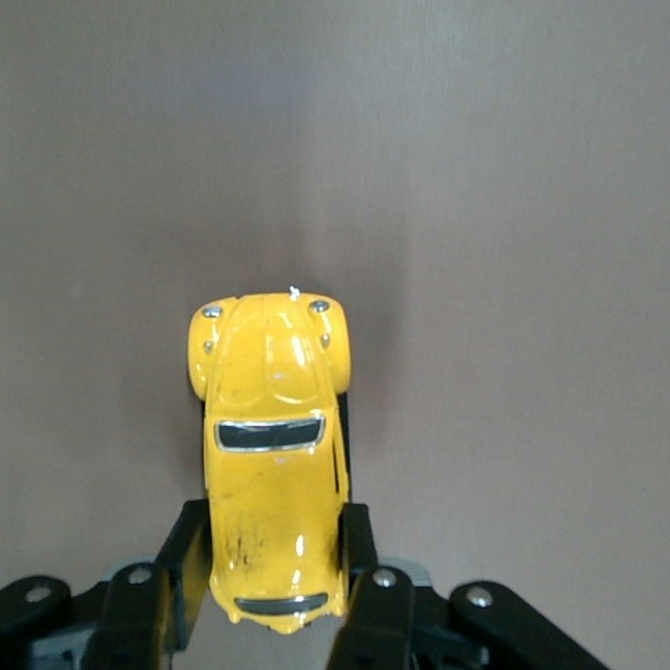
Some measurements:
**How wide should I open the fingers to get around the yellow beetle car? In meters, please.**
0.038 metres.

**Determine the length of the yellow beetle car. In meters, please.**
0.088 metres.

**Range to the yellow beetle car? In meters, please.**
0.139 metres.

